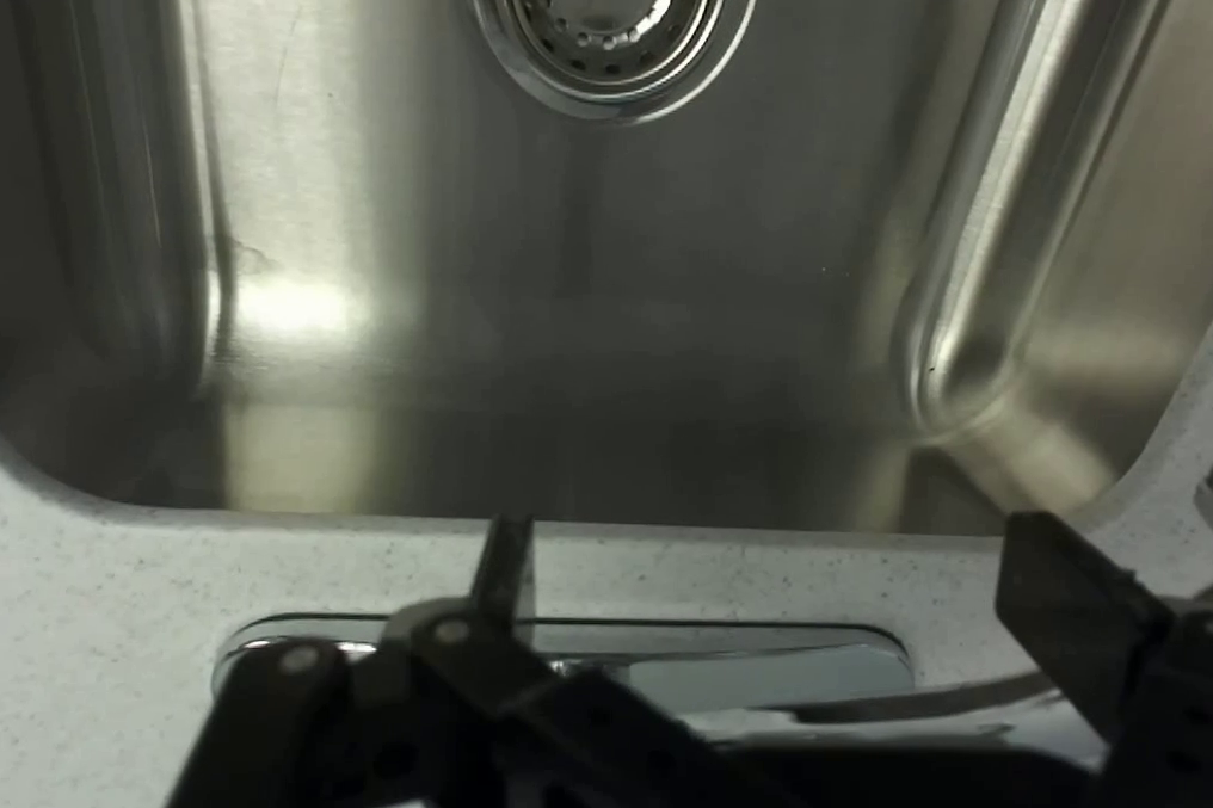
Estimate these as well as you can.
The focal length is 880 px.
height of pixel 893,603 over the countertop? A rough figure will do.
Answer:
0 cm
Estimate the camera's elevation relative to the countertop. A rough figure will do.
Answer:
23 cm
